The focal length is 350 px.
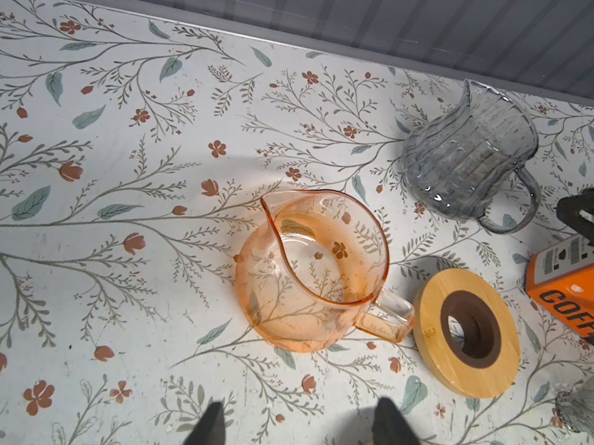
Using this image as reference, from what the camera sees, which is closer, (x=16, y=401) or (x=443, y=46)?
(x=16, y=401)

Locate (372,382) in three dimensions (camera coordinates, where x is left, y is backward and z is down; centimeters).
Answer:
(-6.0, -28.4, 12.0)

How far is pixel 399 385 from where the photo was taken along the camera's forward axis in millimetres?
290

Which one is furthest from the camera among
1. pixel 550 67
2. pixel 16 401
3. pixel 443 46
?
pixel 550 67

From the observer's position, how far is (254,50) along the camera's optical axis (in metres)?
0.39

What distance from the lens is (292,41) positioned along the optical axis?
0.43 metres

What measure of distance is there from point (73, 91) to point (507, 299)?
44.8 cm

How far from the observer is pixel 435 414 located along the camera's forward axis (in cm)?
28.9

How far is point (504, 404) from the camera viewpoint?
31.2 centimetres

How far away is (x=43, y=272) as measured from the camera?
0.802 feet

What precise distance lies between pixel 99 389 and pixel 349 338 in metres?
0.18

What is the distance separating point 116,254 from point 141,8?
0.26 meters

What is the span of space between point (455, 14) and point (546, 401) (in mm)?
425

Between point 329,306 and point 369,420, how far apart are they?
123 millimetres

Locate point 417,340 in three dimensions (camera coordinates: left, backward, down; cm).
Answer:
(-9.9, -29.2, 9.1)

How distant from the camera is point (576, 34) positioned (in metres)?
0.50

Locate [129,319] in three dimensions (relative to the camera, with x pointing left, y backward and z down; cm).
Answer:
(11.7, -24.9, 6.4)

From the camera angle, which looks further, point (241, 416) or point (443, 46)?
point (443, 46)

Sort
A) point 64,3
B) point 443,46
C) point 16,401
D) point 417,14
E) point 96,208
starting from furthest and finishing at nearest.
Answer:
point 443,46 → point 417,14 → point 64,3 → point 96,208 → point 16,401

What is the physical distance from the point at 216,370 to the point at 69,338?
99 millimetres

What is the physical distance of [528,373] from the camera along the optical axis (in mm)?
332

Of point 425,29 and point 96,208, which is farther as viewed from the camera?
point 425,29

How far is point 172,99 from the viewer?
1.087 feet
